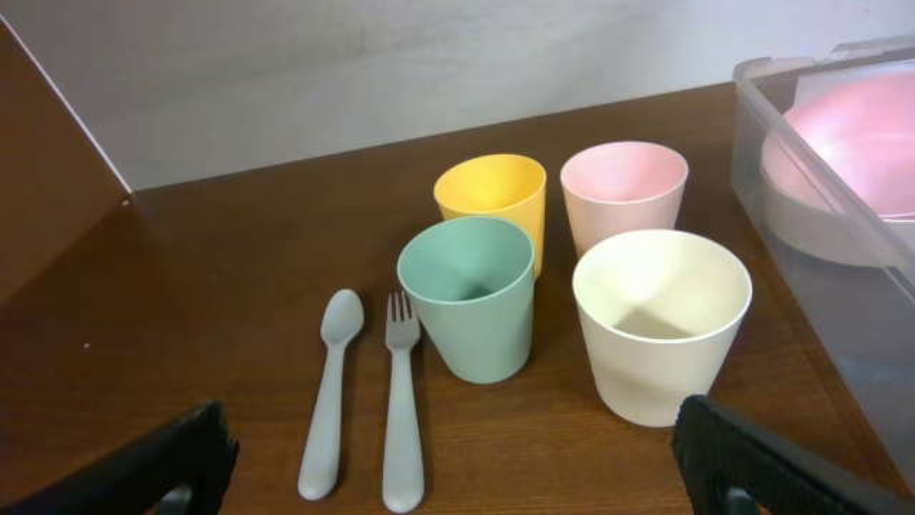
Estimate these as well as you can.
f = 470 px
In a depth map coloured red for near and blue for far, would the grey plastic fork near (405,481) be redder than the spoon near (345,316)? Yes
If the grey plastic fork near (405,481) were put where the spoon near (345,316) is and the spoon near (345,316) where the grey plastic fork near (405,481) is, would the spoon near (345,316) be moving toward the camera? Yes
